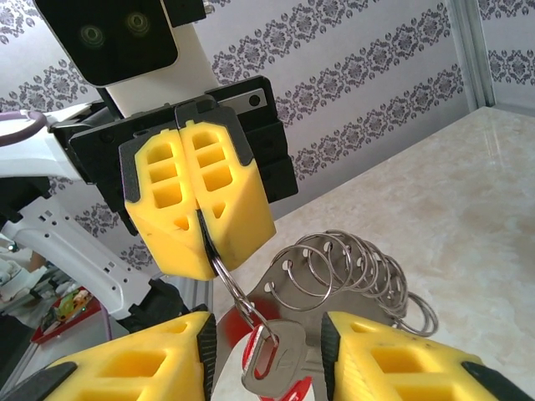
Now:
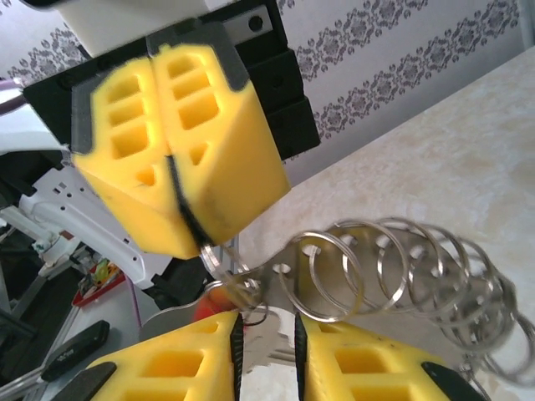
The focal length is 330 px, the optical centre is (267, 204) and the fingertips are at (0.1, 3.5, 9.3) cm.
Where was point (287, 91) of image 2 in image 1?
[275, 151]
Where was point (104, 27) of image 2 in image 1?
[137, 95]
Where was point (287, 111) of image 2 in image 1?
[274, 167]
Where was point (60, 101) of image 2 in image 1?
[99, 151]
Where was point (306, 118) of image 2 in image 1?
[288, 173]
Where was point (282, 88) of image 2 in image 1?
[271, 149]
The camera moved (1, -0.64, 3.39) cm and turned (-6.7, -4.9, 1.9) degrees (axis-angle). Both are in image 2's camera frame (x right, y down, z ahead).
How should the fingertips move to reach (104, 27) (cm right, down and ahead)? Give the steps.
In image 1: (137, 95)
Lens distortion: small
With the camera's turn undone = (137, 95) rotated by (6.7, 4.9, -1.9) degrees = (159, 58)
Parallax in x = 159 - 104 = 55 px
Pixels from centre = 159 - 267 = -108 px
Depth = (focal length · move right - pixels from centre · move ahead) / parallax = (330 · 1 - (-108) · 3.39) / 55 = (330 - (-366.12)) / 55 = 696.12 / 55 = 12.7 cm
Right of the camera ≈ -6.4 cm
Down from the camera ≈ -6.9 cm
From the fingertips = (right, down, depth) - fingertips = (-6.4, -6.9, 12.7) - (0.1, 3.5, 9.3) = (-6.5, -10.4, 3.4) cm
Would the fingertips close on that exact spot? no
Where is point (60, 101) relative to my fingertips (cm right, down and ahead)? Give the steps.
In image 1: (99, 151)
Lens distortion: small
With the camera's turn undone = (99, 151) rotated by (6.7, 4.9, -1.9) degrees = (127, 119)
Parallax in x = 127 - 60 = 67 px
Pixels from centre = 127 - 267 = -140 px
Depth = (focal length · move right - pixels from centre · move ahead) / parallax = (330 · 1 - (-140) · 3.39) / 67 = (330 - (-474.6)) / 67 = 804.6 / 67 = 12.0 cm
Right of the camera = (x - centre x) · depth / focal length = (60 - 267) · 12.0 / 330 = -7.5 cm
Down from the camera = (y - centre y) · depth / focal length = (101 - 204) · 12.0 / 330 = -3.7 cm
From the fingertips = (right, down, depth) - fingertips = (-7.5, -3.7, 12.0) - (0.1, 3.5, 9.3) = (-7.6, -7.2, 2.7) cm
Would the fingertips close on that exact spot? no
